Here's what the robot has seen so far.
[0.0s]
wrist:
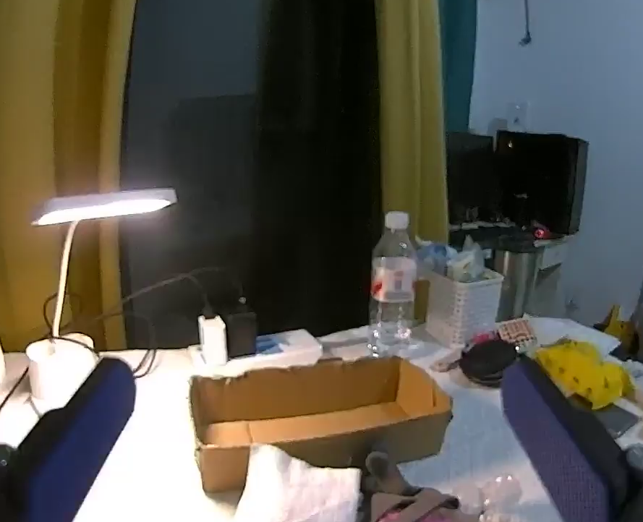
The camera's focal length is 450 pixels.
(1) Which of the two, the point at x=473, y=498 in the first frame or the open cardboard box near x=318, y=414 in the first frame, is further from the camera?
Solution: the open cardboard box near x=318, y=414 in the first frame
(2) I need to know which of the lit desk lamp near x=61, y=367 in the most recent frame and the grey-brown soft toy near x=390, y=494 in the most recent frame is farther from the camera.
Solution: the lit desk lamp
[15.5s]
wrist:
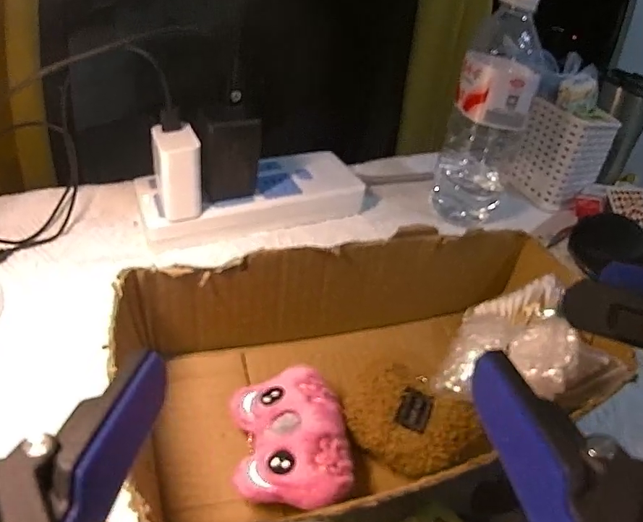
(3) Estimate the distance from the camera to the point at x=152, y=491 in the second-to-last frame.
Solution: approximately 14.2 in
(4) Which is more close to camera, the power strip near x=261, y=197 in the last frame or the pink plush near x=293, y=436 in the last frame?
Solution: the pink plush
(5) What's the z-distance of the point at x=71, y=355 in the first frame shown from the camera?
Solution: approximately 18.2 in
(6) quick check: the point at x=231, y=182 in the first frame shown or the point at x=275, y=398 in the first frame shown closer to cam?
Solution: the point at x=275, y=398 in the first frame shown
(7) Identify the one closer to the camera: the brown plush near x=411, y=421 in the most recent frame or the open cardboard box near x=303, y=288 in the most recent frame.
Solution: the brown plush
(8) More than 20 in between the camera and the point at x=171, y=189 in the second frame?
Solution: no
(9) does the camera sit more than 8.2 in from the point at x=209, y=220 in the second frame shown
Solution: yes
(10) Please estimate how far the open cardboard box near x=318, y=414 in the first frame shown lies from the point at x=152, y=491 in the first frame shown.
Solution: approximately 8.7 in
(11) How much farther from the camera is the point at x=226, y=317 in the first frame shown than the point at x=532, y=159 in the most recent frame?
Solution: 5.3 in
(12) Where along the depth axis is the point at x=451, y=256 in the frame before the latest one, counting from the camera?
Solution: approximately 27.4 in
